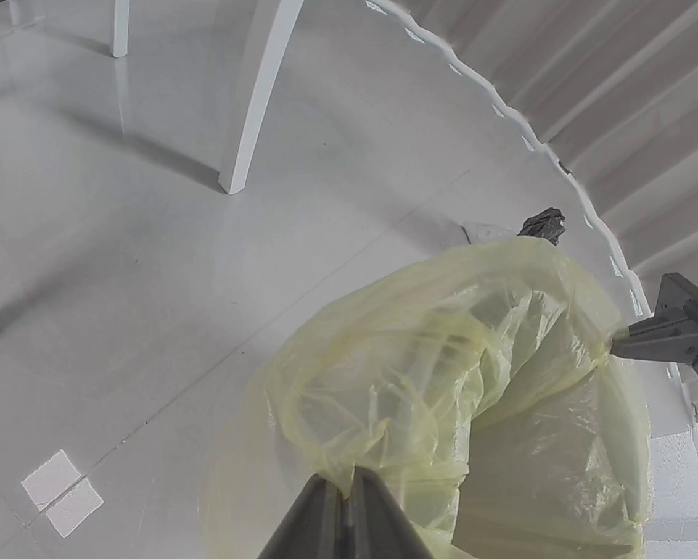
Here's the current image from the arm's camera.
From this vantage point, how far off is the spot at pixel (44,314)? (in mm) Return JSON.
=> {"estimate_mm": 235}
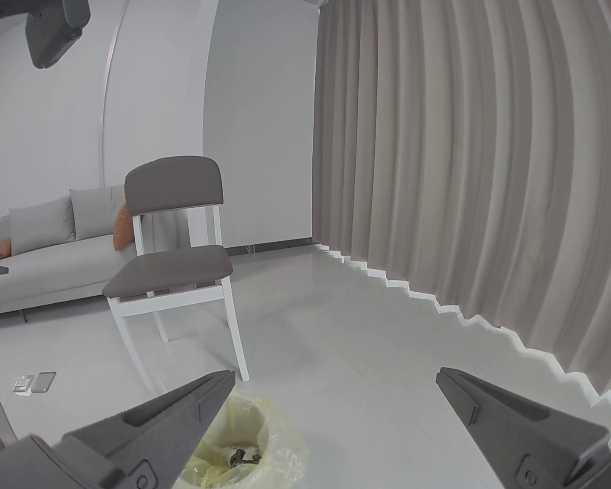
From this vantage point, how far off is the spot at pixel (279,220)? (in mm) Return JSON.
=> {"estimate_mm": 2353}
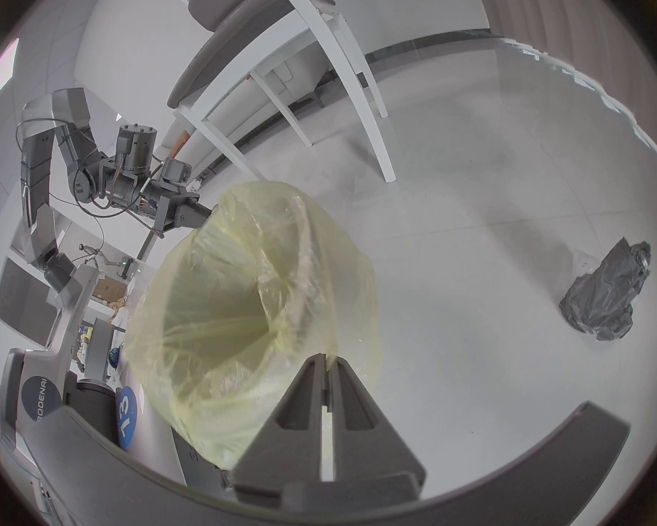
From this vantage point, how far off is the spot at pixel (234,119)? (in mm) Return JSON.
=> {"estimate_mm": 977}
